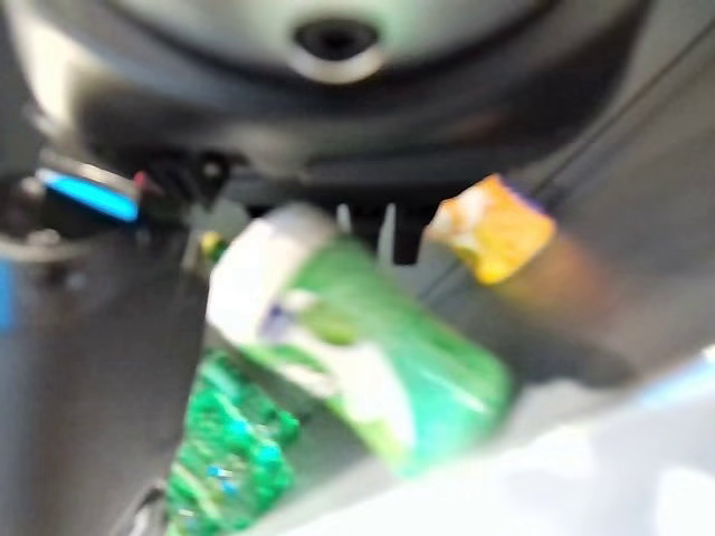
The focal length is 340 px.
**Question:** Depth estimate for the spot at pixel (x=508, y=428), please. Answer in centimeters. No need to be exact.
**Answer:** About 7 cm

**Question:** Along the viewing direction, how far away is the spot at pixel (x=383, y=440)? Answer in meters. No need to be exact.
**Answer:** About 0.09 m

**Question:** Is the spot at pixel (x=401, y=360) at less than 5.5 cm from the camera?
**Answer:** No

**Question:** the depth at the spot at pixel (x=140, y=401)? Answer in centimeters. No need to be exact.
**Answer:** About 7 cm

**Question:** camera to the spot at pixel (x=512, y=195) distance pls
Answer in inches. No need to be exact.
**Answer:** About 7 in

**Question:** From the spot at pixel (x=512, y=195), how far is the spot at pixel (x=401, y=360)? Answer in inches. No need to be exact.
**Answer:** About 5 in

